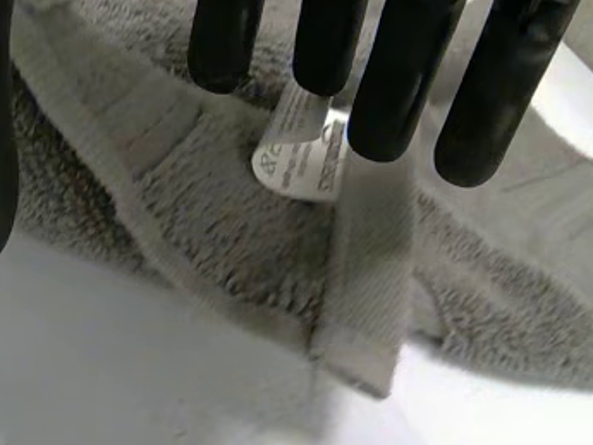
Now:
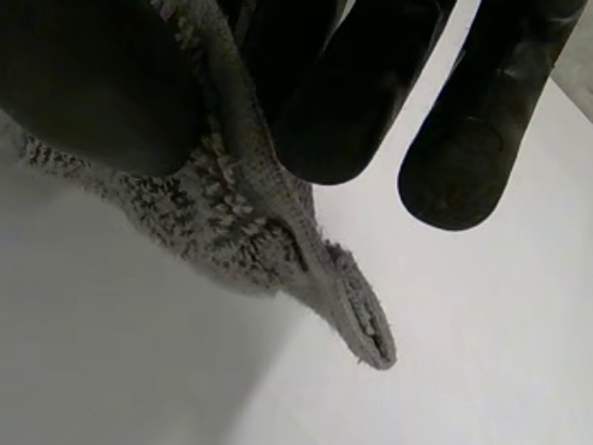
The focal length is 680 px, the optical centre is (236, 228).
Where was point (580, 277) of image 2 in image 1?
out of view
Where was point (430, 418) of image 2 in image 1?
out of view
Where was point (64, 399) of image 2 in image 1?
out of view
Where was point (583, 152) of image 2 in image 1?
out of view
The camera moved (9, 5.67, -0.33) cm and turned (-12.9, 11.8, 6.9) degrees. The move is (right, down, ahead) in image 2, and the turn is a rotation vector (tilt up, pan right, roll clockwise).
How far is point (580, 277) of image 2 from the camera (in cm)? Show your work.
Same point in image 1: out of view, so can't triangulate
Depth by eye ≈ 39.3 cm
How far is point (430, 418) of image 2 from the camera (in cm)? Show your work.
Same point in image 1: out of view, so can't triangulate
Depth by eye ≈ 23.1 cm
